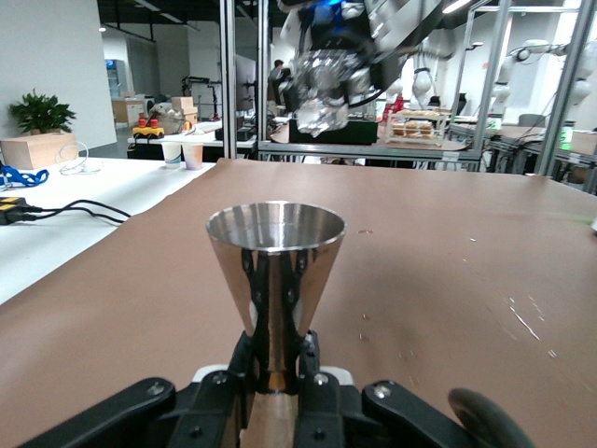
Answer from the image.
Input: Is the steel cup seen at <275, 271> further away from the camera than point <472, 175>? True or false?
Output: false
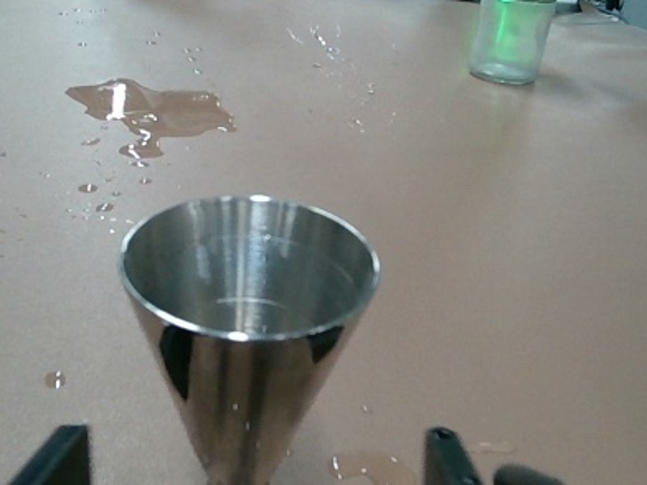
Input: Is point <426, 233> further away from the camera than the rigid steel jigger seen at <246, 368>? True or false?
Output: true
